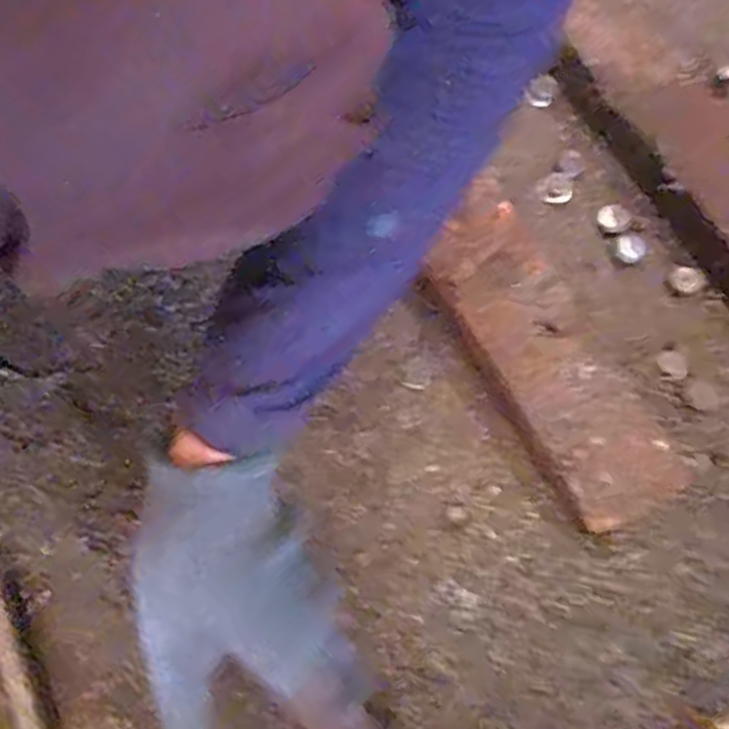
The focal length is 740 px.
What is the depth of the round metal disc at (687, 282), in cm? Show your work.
Edges: (667, 281), (707, 281)
Physical size ≈ 3.0 cm
Size in the image = 707 - 667 = 40 px
Depth = focal length · physical size / size in the image = 740 · 3.0 / 40 = 55.5 cm
